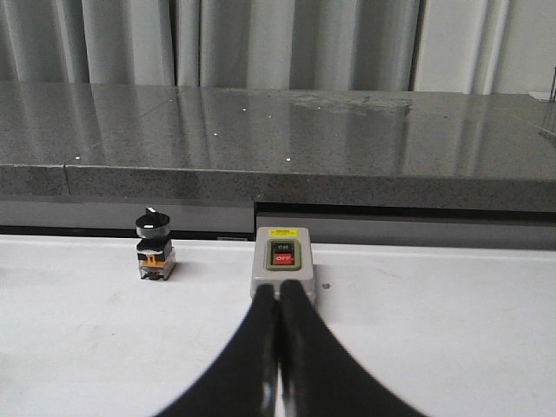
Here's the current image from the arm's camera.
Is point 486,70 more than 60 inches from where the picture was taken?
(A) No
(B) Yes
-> (A) No
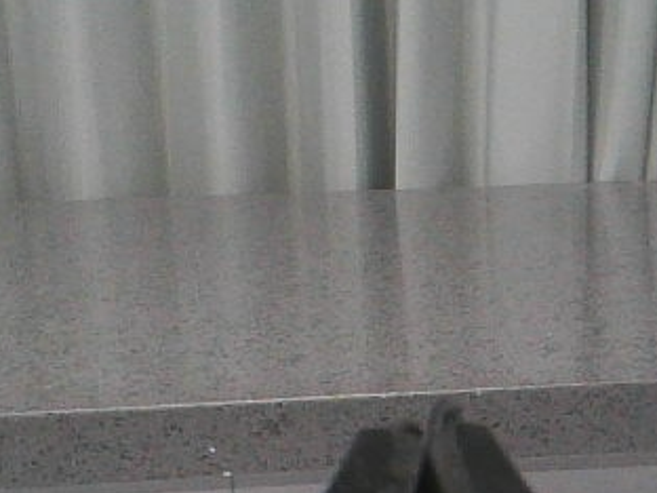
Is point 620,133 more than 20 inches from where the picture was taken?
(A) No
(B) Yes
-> (B) Yes
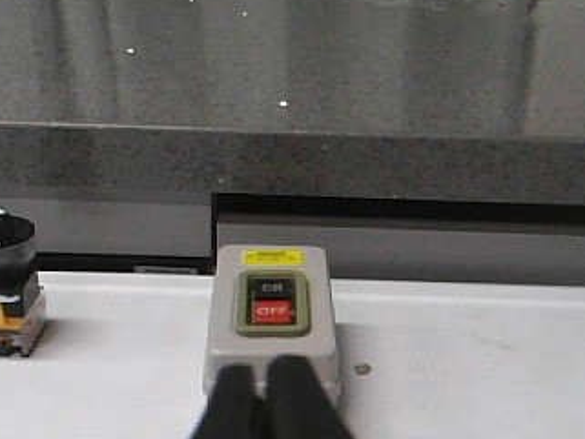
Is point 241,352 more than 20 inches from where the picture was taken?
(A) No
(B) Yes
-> (A) No
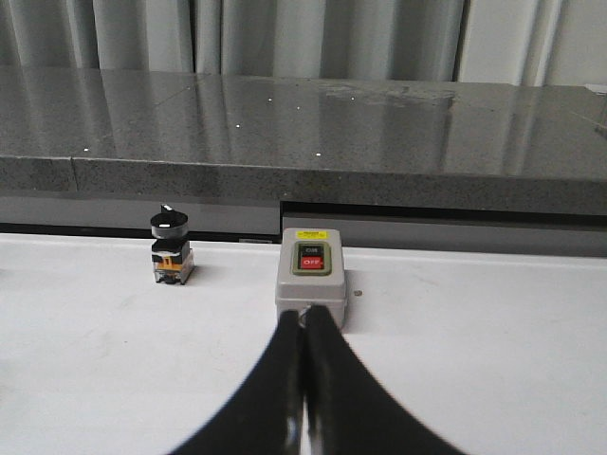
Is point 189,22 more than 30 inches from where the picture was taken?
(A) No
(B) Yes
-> (B) Yes
